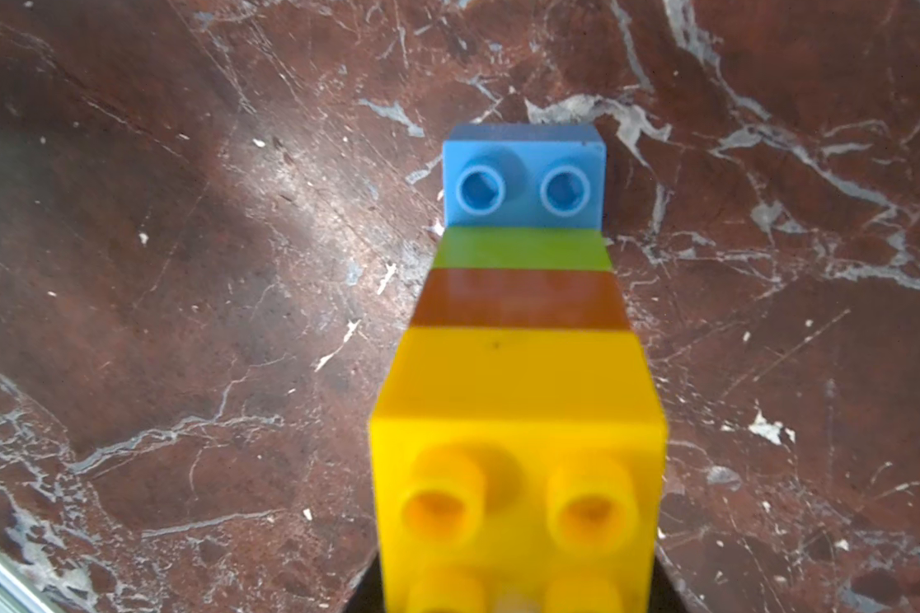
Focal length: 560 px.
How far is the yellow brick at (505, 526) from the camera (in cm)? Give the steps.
Real size ≈ 3.2 cm
Endpoints: (378, 526), (655, 526)
Size in pixels = 655 − 378 = 277 px
Distance from the camera = focal length × real size / size in pixels = 560 × 3.2 / 277 = 6.5 cm
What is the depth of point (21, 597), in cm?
26.4
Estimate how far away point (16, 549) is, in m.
0.256
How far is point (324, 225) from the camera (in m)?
0.187
